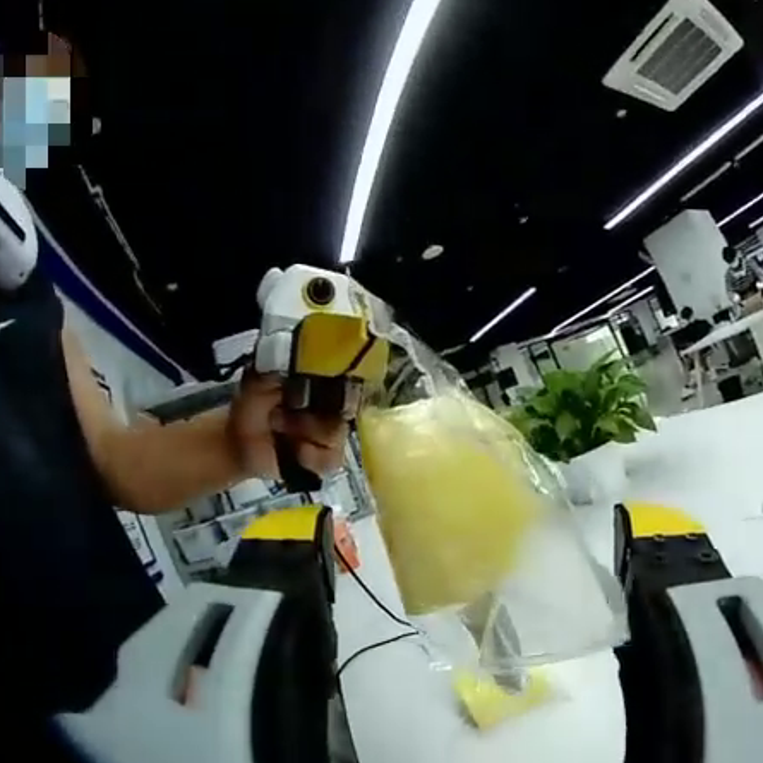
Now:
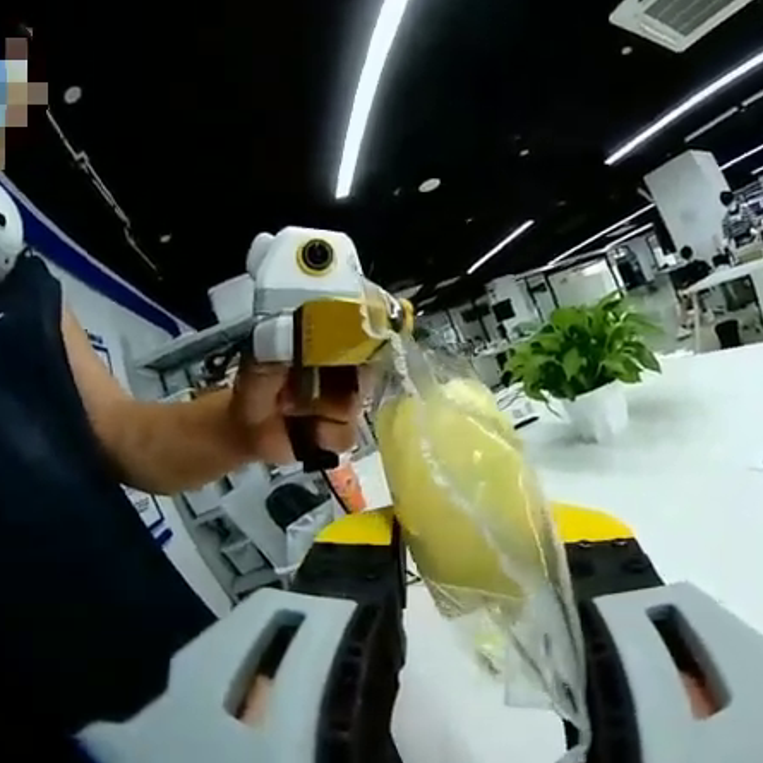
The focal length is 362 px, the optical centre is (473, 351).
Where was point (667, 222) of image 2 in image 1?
[667, 283]
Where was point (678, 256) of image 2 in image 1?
[679, 317]
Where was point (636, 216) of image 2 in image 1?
[637, 280]
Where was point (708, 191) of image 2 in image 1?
[705, 248]
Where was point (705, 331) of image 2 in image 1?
[708, 389]
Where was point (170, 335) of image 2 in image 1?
[173, 382]
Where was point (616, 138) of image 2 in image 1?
[614, 202]
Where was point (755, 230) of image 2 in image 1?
[760, 284]
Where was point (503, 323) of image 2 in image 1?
[506, 391]
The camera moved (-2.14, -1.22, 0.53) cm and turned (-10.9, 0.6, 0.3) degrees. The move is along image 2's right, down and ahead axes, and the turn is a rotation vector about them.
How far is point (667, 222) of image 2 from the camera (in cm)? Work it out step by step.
Same point in image 1: (667, 283)
Lens distortion: too large to triangulate
Depth by eye ≈ 463.2 cm
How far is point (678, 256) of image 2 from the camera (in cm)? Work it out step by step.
Same point in image 1: (679, 317)
Lens distortion: too large to triangulate
Depth by eye ≈ 460.4 cm
